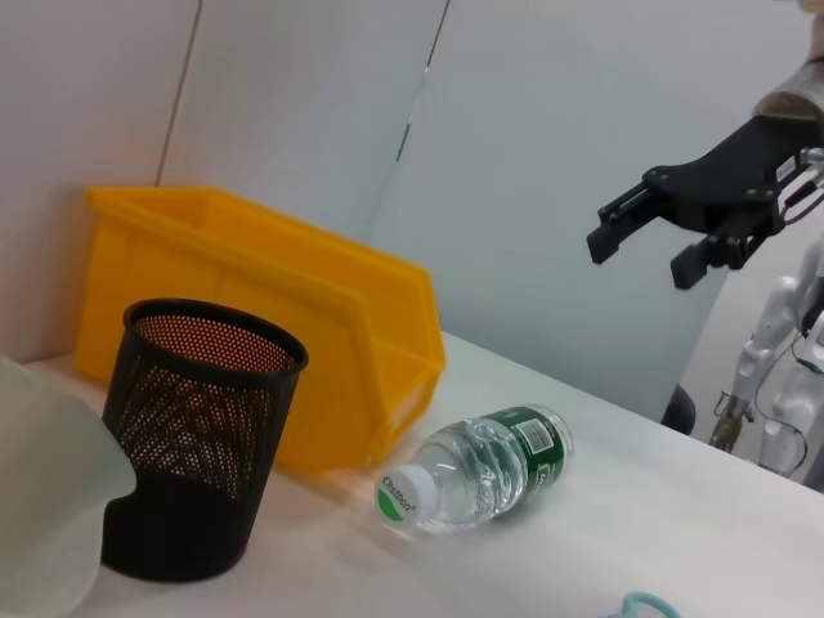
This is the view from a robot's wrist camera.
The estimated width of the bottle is 0.06 m.
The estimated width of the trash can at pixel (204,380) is 0.07 m.
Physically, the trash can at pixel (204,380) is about 0.13 m in length.
